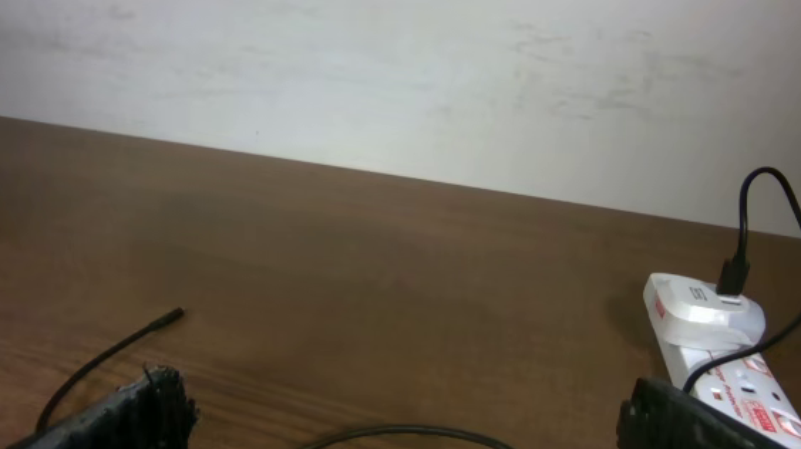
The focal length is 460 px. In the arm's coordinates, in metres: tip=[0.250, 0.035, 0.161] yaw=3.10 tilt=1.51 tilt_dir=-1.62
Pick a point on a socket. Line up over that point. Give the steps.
Socket: pixel (722, 354)
Going straight down, the gripper lands: below the picture
Gap right in the picture ≈ 0.232 m
Gap up in the picture ≈ 0.181 m
Picture right, in the arm's axes = (cos(yaw), sin(yaw)) = (cos(3.10), sin(3.10)) = (-0.999, 0.042)
Picture up, in the arm's axes = (-sin(yaw), cos(yaw)) = (-0.042, -0.999)
Move = gap right × picture right + gap up × picture up = 0.232 × (-0.999, 0.042) + 0.181 × (-0.042, -0.999) = (-0.239, -0.171) m
New position = tip + move = (0.250, 0.035) + (-0.239, -0.171) = (0.011, -0.136) m
Length of the move = √((-0.239)² + (-0.171)²) = 0.294 m
Lined up before the move (within 0.02 m)? 0.294 ≥ 0.02, so no
